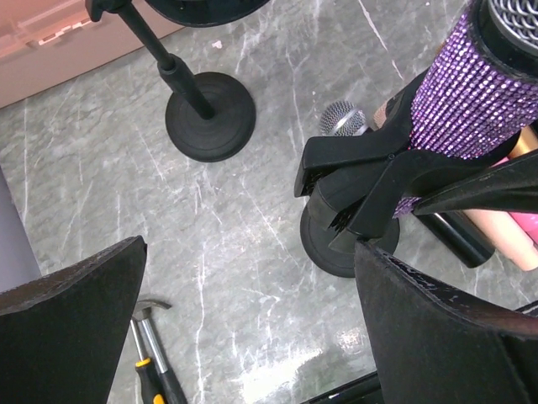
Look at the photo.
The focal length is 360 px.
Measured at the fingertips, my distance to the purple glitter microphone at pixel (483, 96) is 10 cm.
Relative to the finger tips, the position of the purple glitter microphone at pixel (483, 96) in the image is higher.
